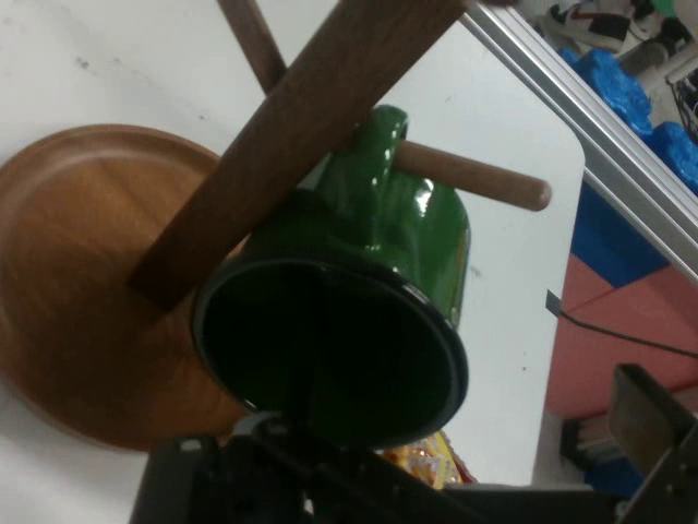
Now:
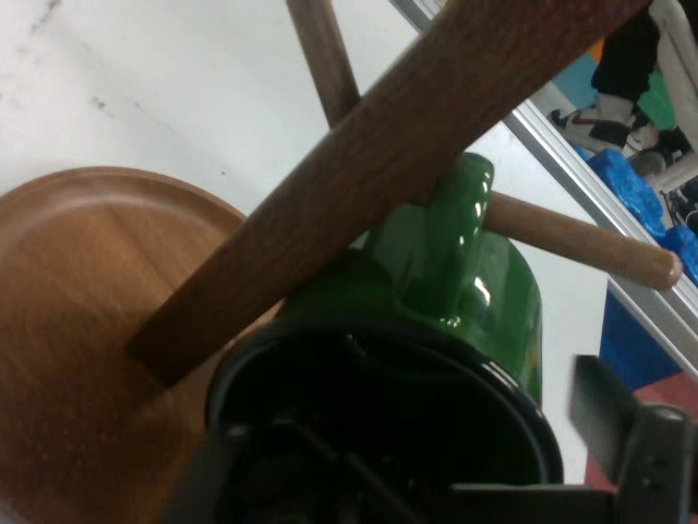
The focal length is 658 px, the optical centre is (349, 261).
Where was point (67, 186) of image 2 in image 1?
[61, 146]
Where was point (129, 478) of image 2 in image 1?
[140, 386]
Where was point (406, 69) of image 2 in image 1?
[312, 51]
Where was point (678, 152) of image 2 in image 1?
[682, 41]
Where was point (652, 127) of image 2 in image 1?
[658, 14]
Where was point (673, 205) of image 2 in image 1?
[680, 95]
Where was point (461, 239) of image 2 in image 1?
[374, 180]
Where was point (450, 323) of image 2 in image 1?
[374, 249]
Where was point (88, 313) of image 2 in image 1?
[92, 255]
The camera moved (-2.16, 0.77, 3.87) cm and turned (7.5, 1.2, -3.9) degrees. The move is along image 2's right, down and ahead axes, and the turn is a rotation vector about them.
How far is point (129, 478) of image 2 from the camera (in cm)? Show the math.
Same point in image 1: (140, 386)
Lens distortion: small
Without the rotation = (140, 386) rotated by (-7.5, -1.2, 3.9) degrees = (106, 463)
Disparity in x = 106 - 129 = -23 px
Pixels from centre = 106 - 349 = -243 px
Depth = (focal length · move right - pixels from centre · move ahead) / disparity = (658 · (-2.16) - (-243) · 3.87) / (-23) = (-1421.28 - (-940.41)) / (-23) = -480.87 / (-23) = 20.9 cm
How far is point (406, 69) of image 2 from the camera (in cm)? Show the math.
Same point in image 1: (312, 51)
Lens distortion: small
Without the rotation = (312, 51) rotated by (-7.5, -1.2, 3.9) degrees = (311, 140)
Disparity in x = 311 - 406 = -95 px
Pixels from centre = 311 - 349 = -38 px
Depth = (focal length · move right - pixels from centre · move ahead) / disparity = (658 · (-2.16) - (-38) · 3.87) / (-95) = (-1421.28 - (-147.06)) / (-95) = -1274.22 / (-95) = 13.4 cm
